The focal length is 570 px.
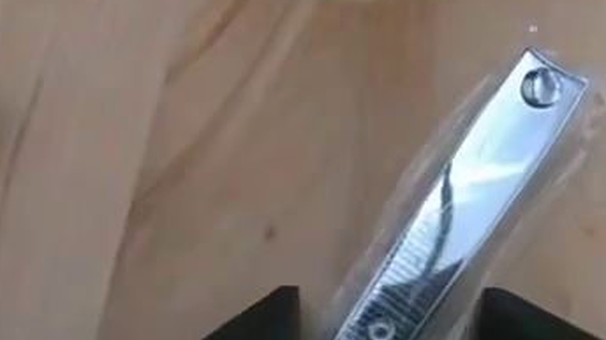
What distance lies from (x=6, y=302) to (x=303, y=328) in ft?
0.200

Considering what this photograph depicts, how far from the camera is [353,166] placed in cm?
12.4

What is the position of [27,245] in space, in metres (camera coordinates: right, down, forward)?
(-0.058, 0.016, 0.124)

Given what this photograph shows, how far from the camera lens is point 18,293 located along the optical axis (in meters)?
0.120

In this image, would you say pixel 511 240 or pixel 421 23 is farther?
pixel 421 23

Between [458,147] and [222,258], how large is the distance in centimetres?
5.3

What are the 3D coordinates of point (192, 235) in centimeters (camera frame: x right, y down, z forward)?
(-2.3, 1.4, 12.2)

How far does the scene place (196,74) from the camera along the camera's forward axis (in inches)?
5.40

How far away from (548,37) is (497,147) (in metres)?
0.037

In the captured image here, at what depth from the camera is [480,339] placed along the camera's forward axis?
10.5 cm

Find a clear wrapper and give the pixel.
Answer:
(457, 226)

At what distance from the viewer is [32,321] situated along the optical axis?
0.117 meters

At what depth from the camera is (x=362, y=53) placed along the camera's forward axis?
0.136m

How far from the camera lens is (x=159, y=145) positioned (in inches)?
5.15

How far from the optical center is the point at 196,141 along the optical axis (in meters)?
0.130

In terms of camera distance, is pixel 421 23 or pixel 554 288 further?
pixel 421 23
